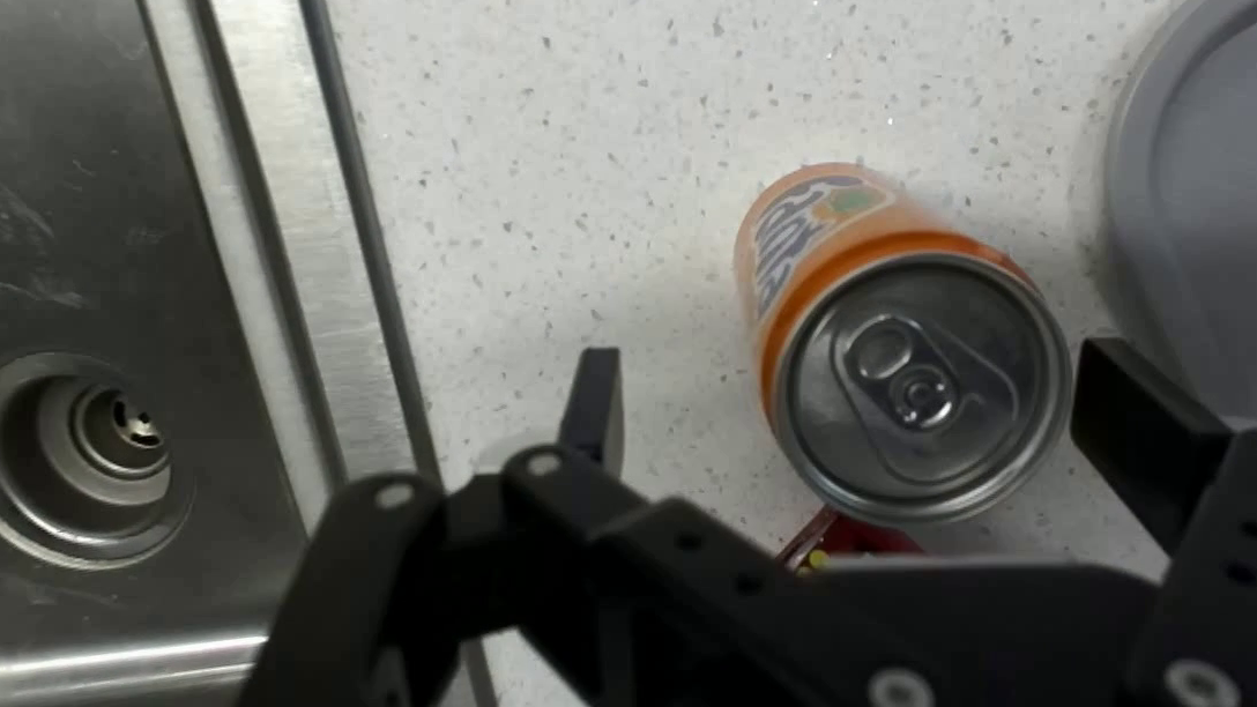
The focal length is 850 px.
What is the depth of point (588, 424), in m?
0.129
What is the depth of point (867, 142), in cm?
24.7
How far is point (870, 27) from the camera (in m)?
0.238
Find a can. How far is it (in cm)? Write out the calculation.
Location: (910, 347)
Edges: (766, 414), (1014, 265)
Apparent size = √((1014 − 766)² + (414 − 265)²) = 289 px
Physical size ≈ 5.3 cm
Distance = focal length × physical size ÷ apparent size = 850 × 5.3 ÷ 289 = 15.6 cm
